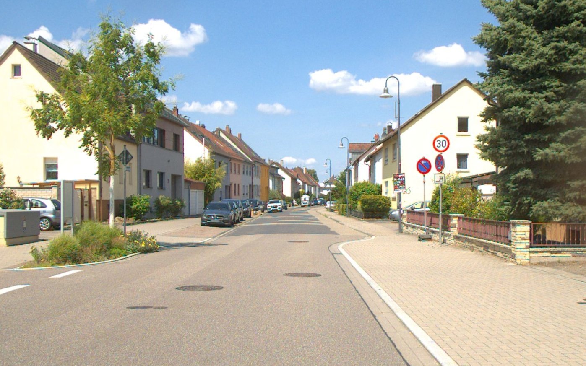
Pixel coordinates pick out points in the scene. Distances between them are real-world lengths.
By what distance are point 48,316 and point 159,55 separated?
13.8 m

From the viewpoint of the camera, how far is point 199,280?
13.1 metres

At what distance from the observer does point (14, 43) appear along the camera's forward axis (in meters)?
40.1

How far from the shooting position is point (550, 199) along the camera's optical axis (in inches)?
656

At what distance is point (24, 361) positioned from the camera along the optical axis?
664 centimetres

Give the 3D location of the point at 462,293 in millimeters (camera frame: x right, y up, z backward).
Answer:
(2785, -1735, -11041)

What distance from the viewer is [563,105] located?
53.8 ft

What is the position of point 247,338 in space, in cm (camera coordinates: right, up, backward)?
(-52, -169, -772)

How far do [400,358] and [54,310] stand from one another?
5.30 meters

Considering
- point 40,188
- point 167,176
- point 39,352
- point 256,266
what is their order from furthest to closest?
point 167,176 > point 40,188 > point 256,266 > point 39,352

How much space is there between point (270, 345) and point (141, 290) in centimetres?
491

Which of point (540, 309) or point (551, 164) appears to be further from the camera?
point (551, 164)

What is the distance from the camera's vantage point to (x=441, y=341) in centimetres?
741

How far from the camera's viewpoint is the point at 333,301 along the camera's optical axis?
10.5 meters

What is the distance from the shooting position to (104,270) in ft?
51.2

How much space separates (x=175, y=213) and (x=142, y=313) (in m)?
47.4

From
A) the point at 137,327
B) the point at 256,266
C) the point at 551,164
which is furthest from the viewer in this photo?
the point at 551,164

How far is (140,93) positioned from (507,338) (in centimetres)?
1781

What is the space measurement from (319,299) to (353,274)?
3785mm

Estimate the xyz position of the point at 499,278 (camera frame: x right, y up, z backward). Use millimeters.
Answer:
(4017, -1763, -13014)

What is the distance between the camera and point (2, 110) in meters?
40.1

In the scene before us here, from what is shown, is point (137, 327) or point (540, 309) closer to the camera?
point (137, 327)
